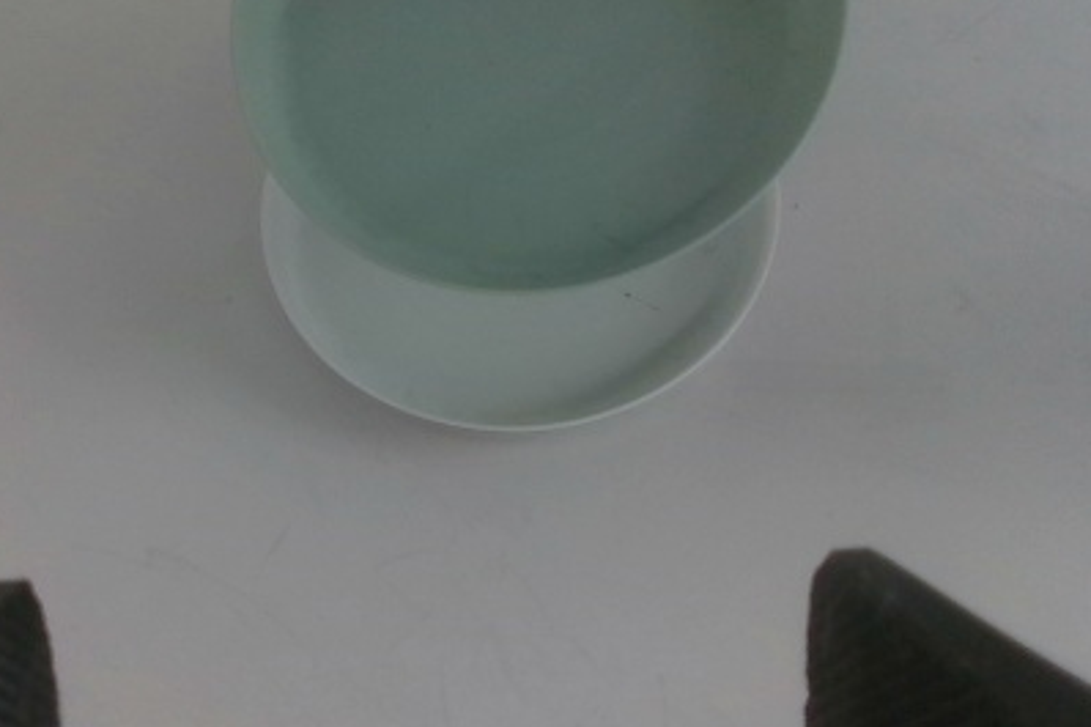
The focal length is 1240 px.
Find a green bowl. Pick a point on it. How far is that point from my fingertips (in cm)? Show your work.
Where the fingertips would meet: at (452, 647), depth: about 11.9 cm
Green bowl: at (538, 53), depth: about 40.8 cm
Ahead = object depth - fingertip depth = 40.8 - 11.9 = 28.9 cm
Right of the fingertips: about 3.7 cm
Down from the fingertips: about -12.6 cm
Total distance = sqrt(ahead^2 + right^2 + down^2) = sqrt(28.9^2 + 3.7^2 + (-12.6)^2) = 31.7 cm
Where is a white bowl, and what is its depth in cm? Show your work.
Pixel: (513, 358)
Edges: (282, 306), (745, 311)
Size in the image = sqrt((745 - 282)^2 + (311 - 306)^2) = 463 px
Real size: about 16.5 cm
Distance = focal length * real size / size in the image = 1240 * 16.5 / 463 = 44.2 cm
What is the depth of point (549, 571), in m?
0.41
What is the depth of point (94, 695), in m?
0.41
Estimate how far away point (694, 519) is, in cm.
41.5
